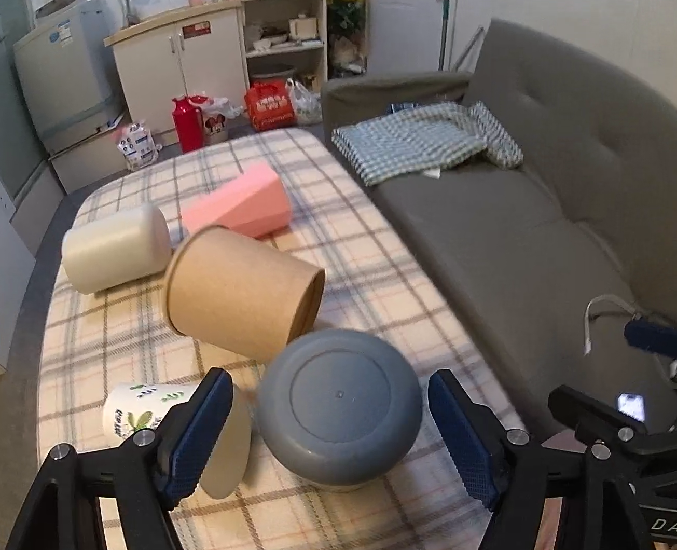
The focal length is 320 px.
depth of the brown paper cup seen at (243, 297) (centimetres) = 18
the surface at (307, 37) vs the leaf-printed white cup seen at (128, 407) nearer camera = leaf-printed white cup seen at (128, 407)
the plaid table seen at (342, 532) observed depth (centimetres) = 15
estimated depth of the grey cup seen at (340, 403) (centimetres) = 11
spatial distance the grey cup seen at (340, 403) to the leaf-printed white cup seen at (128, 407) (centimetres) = 13
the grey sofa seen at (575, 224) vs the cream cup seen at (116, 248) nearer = cream cup
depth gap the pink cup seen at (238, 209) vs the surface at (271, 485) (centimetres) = 10
